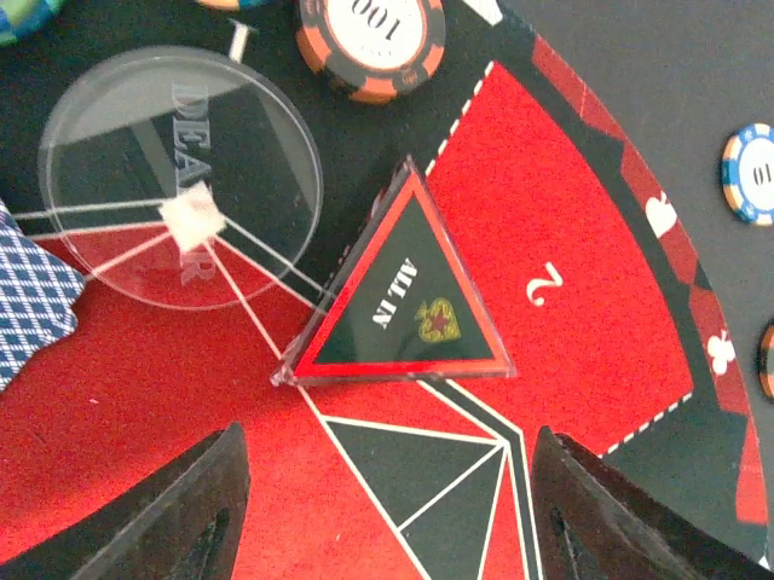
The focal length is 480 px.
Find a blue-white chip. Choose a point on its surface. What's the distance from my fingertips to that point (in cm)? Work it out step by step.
Where the fingertips would meet: pixel (391, 457), depth ≈ 9.6 cm
Blue-white chip: pixel (747, 156), depth ≈ 18.4 cm
Forward = object depth - fingertip depth = 18.4 - 9.6 = 8.8 cm
Right of the fingertips ≈ 14.0 cm
Down from the fingertips ≈ -8.7 cm
Distance = √(forward² + right² + down²) = √(8.8² + 14.0² + (-8.7)²) = 18.7 cm
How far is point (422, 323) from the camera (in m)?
0.126
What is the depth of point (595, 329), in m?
0.159
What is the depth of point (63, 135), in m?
0.101
